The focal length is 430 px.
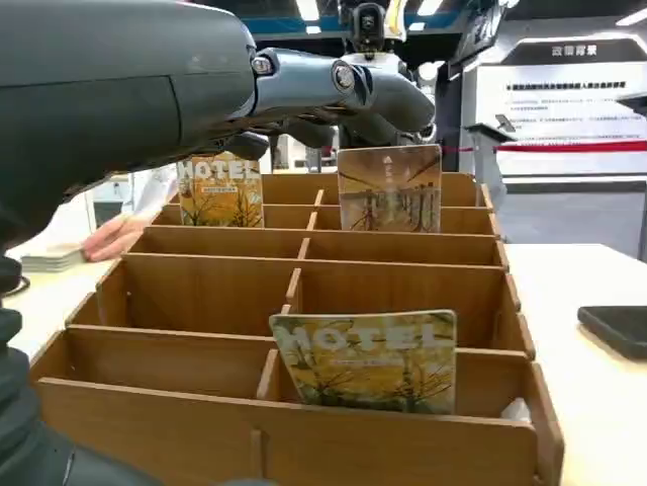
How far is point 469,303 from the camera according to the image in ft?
0.66

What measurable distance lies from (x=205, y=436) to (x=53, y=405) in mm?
63

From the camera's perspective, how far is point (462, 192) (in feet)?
0.85

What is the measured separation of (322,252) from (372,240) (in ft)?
0.09

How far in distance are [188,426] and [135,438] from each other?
2.3cm

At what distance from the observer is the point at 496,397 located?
0.16m

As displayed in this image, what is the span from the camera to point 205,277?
8.72 inches

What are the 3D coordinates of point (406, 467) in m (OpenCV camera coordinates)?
(0.028, 0.076, 0.146)

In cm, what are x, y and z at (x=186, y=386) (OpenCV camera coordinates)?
(-5.9, 6.1, 18.4)

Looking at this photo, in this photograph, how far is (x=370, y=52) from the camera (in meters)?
1.82

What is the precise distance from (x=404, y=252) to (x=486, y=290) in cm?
4.5

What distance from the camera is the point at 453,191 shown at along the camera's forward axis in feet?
0.85

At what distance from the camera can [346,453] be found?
0.487 feet

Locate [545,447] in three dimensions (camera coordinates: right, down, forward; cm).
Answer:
(7.0, 6.5, 13.6)

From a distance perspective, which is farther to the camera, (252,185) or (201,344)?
(252,185)

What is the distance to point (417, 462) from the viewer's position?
14.5 cm

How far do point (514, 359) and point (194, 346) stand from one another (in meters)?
0.13

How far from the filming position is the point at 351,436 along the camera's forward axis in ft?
0.48

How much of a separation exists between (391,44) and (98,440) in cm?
192.2
